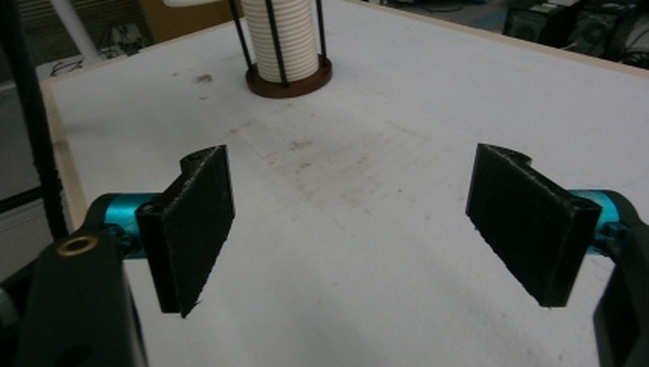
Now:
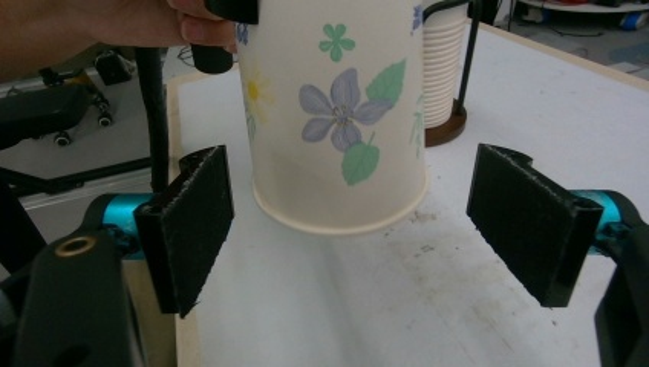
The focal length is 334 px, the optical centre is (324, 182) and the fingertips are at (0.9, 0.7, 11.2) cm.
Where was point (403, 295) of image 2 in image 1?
[288, 201]
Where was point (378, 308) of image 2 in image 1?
[269, 212]
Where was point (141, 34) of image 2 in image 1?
out of view
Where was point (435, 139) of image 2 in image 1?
[305, 88]
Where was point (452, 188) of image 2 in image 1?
[325, 120]
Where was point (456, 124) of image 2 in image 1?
[324, 73]
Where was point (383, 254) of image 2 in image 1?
[270, 177]
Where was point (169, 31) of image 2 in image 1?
out of view
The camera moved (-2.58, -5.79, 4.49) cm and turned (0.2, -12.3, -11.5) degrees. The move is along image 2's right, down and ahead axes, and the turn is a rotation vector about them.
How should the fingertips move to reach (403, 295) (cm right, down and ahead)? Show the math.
Match in image 1: (288, 201)
Lens distortion: small
With the camera's turn undone = (288, 201) rotated by (-0.2, 12.3, 11.5) degrees = (356, 202)
Disparity in y = 202 - 295 = -93 px
Pixels from centre = 202 - 182 = 20 px
Depth = (focal length * move down - pixels from centre * move ahead) / disparity = (334 * (-5.79) - 20 * 4.49) / (-93) = (-1933.86 - 89.8) / (-93) = -2023.66 / (-93) = 21.8 cm
Right of the camera = (x - centre x) * depth / focal length = (403 - 324) * 21.8 / 334 = 5.2 cm
Down from the camera = (y - centre y) * depth / focal length = (295 - 182) * 21.8 / 334 = 7.4 cm
From the fingertips = (right, down, depth) - fingertips = (5.2, 7.4, 21.8) - (0.9, 0.7, 11.2) = (4.3, 6.7, 10.6) cm
Between the fingers? no
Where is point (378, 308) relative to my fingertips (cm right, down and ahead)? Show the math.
Match in image 1: (269, 212)
Lens distortion: small
With the camera's turn undone = (269, 212) rotated by (-0.2, 12.3, 11.5) degrees = (336, 208)
Disparity in y = 208 - 308 = -100 px
Pixels from centre = 208 - 182 = 26 px
Depth = (focal length * move down - pixels from centre * move ahead) / disparity = (334 * (-5.79) - 26 * 4.49) / (-100) = (-1933.86 - 116.74) / (-100) = -2050.6 / (-100) = 20.5 cm
Right of the camera = (x - centre x) * depth / focal length = (378 - 324) * 20.5 / 334 = 3.3 cm
Down from the camera = (y - centre y) * depth / focal length = (308 - 182) * 20.5 / 334 = 7.7 cm
From the fingertips = (right, down, depth) - fingertips = (3.3, 7.7, 20.5) - (0.9, 0.7, 11.2) = (2.4, 7.0, 9.3) cm
Between the fingers? no
